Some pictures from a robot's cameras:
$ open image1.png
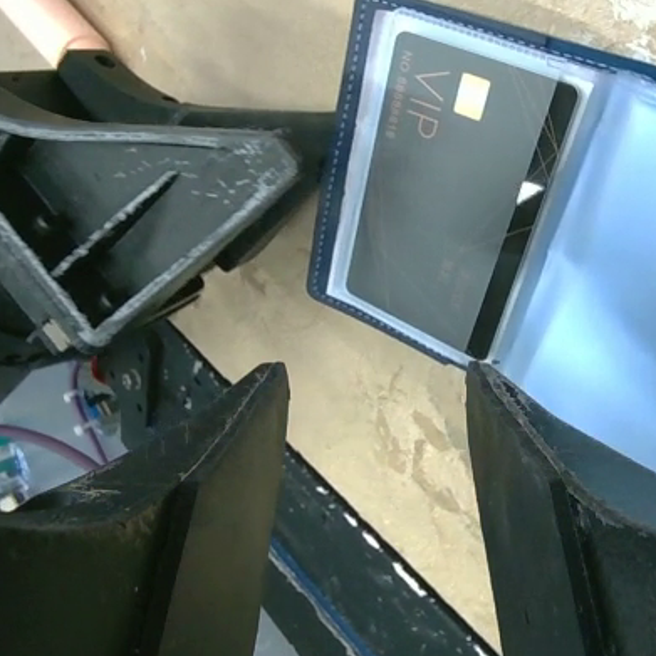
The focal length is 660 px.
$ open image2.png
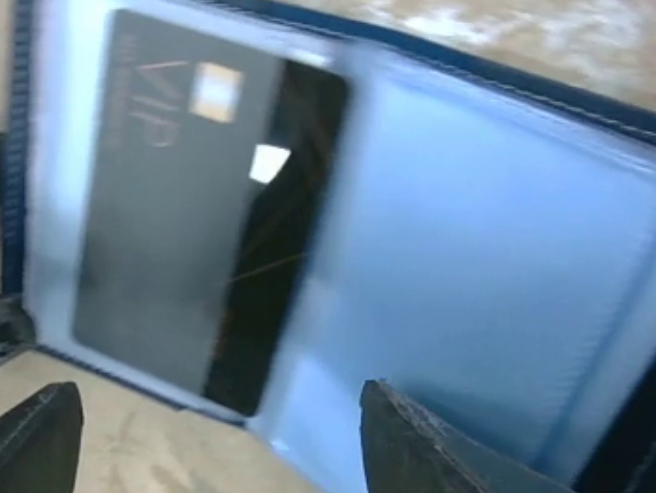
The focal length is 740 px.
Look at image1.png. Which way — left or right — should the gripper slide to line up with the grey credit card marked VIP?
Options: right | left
right
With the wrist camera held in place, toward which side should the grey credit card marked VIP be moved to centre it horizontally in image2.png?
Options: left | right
right
